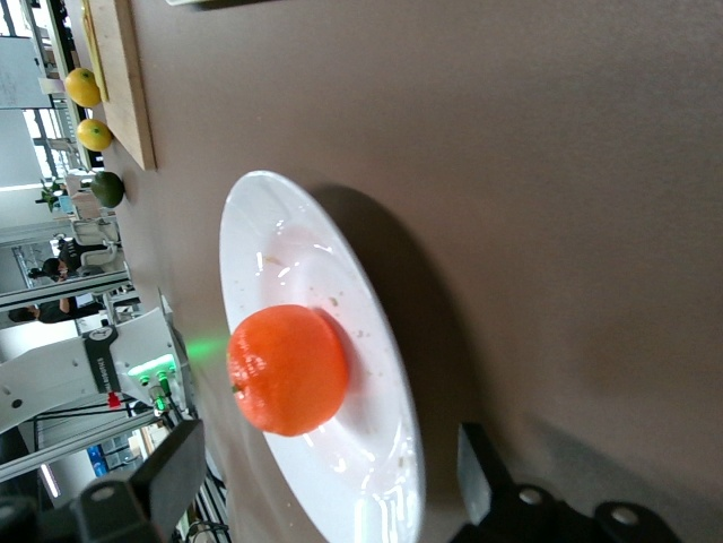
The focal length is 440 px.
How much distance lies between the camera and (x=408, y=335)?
19.3cm

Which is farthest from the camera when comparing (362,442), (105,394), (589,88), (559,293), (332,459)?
(105,394)

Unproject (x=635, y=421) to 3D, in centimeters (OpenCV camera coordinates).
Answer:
(7.3, 4.0, 11.6)

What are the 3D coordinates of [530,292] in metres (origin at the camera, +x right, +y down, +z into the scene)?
(0.051, 0.006, 0.135)

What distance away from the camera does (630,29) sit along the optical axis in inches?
3.77

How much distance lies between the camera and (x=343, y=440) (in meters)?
0.258

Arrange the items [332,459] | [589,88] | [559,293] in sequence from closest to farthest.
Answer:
[589,88] → [559,293] → [332,459]

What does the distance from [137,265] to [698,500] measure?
1.209 metres

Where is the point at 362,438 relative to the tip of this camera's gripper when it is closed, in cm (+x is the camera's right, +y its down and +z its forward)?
(1.0, 3.1, 7.5)

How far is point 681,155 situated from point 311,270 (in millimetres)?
178

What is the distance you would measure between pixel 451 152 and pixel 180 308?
0.644 m

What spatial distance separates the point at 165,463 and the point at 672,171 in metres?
0.147

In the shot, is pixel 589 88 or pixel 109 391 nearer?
pixel 589 88

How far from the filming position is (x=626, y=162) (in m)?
0.103

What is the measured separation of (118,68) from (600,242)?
0.682 meters

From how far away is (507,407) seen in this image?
0.154 meters

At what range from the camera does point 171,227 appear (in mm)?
606

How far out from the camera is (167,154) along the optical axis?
1.713 feet

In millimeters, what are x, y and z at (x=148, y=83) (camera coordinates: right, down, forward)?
(-262, -231, 526)

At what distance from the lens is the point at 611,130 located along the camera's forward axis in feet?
0.341

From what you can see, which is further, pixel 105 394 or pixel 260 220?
pixel 105 394

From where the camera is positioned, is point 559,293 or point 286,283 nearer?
point 559,293

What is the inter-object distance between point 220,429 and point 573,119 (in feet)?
2.153

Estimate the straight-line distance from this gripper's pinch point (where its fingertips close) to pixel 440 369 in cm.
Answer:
4.9

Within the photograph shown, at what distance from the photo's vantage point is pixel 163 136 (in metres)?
0.523

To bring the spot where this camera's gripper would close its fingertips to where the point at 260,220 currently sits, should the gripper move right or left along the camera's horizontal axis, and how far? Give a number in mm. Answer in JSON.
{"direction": "left", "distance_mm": 49}

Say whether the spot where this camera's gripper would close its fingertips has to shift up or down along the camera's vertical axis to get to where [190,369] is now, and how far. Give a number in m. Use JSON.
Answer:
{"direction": "down", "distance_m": 0.112}
